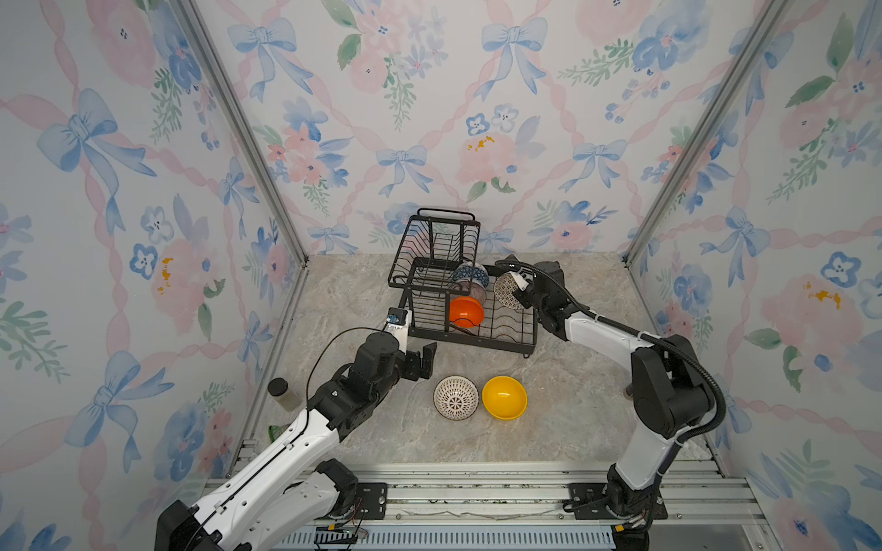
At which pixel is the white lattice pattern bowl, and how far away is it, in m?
(455, 395), 0.896 m
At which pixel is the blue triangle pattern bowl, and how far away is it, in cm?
(472, 271), 111.2 cm
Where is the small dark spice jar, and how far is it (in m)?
(277, 386), 0.823 m
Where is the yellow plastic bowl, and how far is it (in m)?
(505, 398), 0.869 m
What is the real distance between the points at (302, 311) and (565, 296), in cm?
80.5
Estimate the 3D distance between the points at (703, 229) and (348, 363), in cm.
97.0
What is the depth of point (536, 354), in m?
0.992
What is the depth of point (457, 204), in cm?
110.4
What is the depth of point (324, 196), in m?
1.074
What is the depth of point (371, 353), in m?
0.546
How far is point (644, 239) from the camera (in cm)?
116.9
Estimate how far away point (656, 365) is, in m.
0.498
